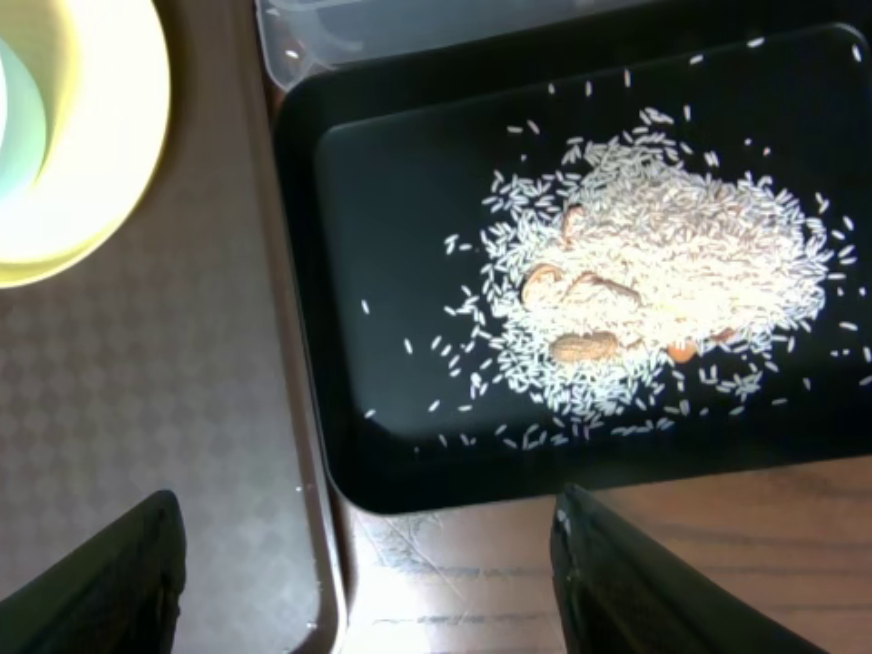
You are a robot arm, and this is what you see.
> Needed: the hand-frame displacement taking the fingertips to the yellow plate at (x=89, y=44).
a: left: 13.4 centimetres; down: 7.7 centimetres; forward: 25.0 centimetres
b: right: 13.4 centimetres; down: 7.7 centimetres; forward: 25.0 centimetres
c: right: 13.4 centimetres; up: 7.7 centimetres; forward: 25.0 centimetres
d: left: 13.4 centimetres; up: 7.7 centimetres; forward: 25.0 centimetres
d
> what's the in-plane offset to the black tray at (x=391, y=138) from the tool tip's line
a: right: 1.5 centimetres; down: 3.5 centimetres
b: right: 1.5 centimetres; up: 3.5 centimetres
b
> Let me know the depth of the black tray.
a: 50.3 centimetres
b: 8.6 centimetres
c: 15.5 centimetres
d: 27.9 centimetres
d
